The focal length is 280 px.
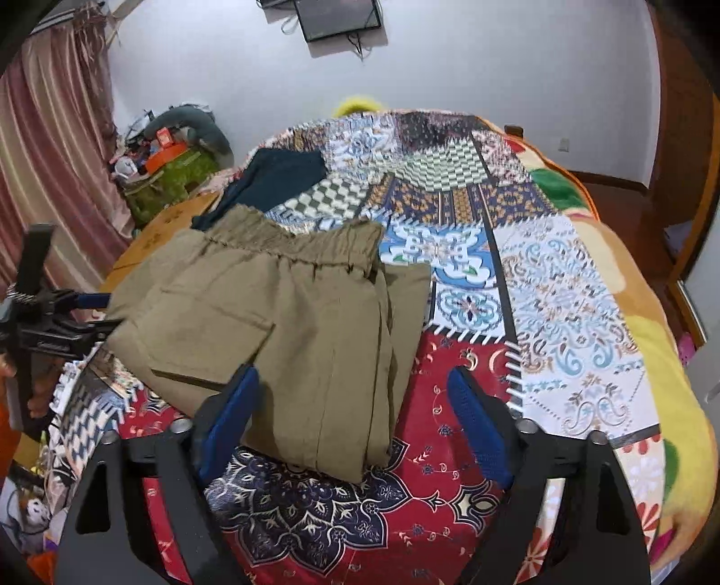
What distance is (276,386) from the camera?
5.12 inches

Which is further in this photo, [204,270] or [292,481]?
[204,270]

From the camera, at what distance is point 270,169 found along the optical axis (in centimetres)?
58.0

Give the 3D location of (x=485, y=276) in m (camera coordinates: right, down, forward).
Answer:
(0.136, -0.022, 0.261)

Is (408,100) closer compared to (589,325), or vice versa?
(589,325)

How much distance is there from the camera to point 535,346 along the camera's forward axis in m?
0.17

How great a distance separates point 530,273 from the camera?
229mm

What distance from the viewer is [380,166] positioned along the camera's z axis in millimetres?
542

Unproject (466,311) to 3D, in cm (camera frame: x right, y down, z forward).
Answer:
(9.8, 1.1, 22.4)

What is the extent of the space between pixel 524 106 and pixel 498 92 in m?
0.18

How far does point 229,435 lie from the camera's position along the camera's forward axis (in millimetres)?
78

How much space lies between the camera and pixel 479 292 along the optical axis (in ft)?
0.81

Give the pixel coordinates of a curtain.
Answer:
[50, 158]

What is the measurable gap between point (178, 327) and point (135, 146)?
2.07 m

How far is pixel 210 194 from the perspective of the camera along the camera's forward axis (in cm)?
83.2

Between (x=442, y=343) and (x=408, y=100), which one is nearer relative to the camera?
(x=442, y=343)

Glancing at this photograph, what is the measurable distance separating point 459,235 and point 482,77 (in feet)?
4.61

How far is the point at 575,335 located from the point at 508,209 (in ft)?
0.76
